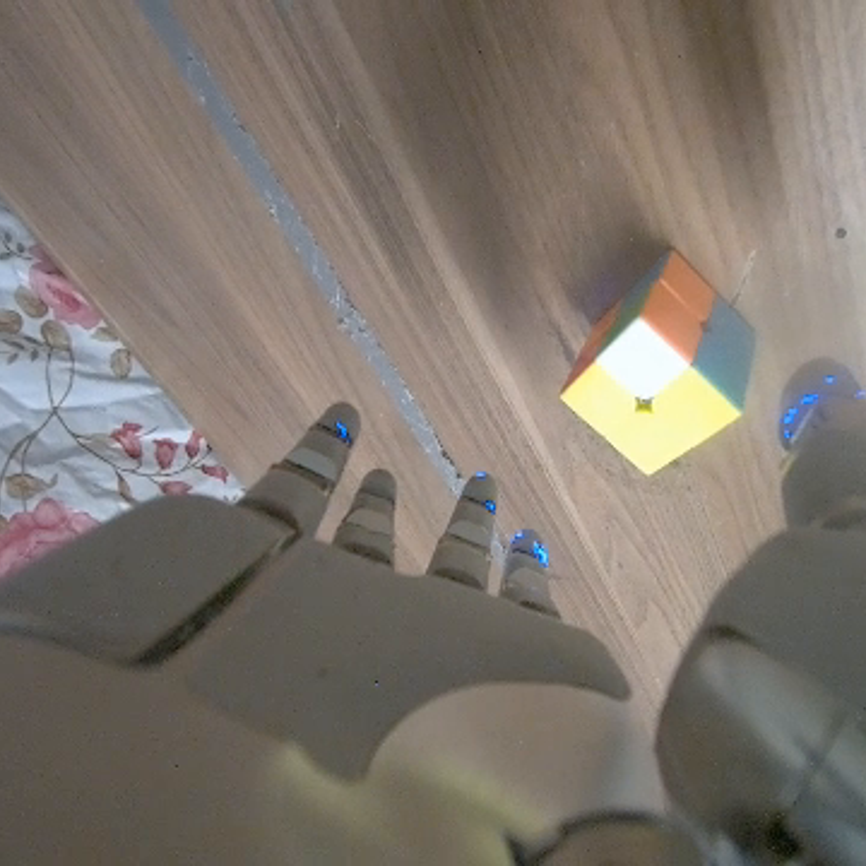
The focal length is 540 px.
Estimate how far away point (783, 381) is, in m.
0.223
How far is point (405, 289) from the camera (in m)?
0.278
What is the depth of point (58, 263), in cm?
40.7
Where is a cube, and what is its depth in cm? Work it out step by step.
Location: (657, 381)
Opposite edges: (601, 434), (731, 305)
Span in pixels = √((731 − 601)² + (434 − 305)²) = 183 px
Real span ≈ 6.7 cm
Distance = focal length × real span / span in pixels = 540 × 6.7 / 183 = 19.8 cm
